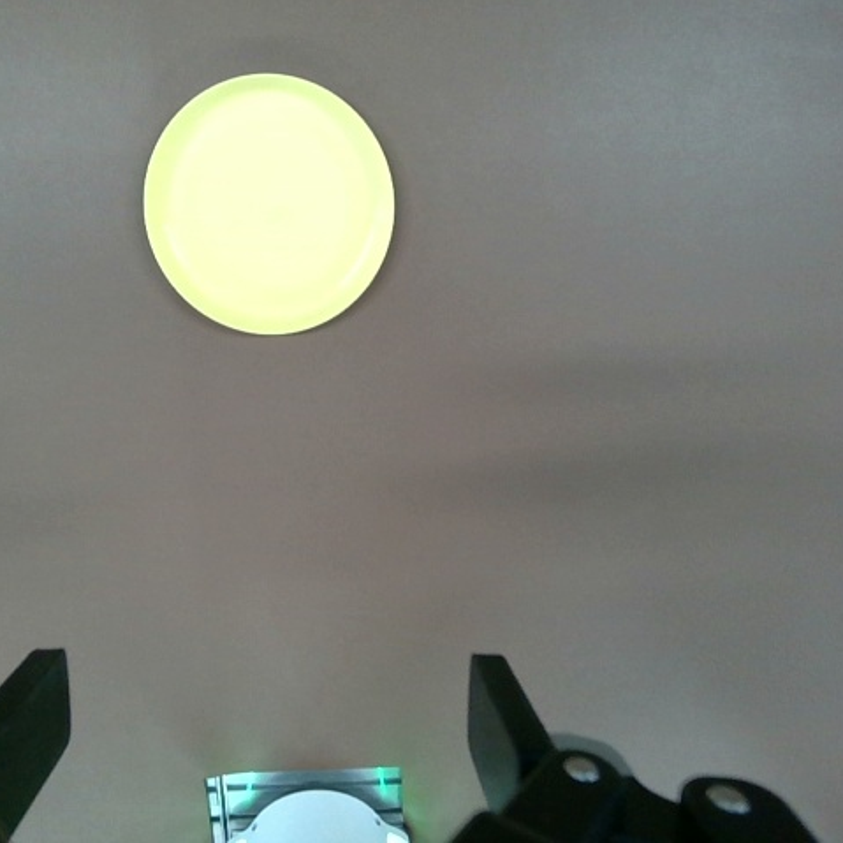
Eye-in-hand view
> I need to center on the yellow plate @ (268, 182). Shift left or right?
left
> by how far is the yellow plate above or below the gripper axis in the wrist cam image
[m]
up: 0.199
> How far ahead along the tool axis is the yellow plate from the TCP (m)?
0.370
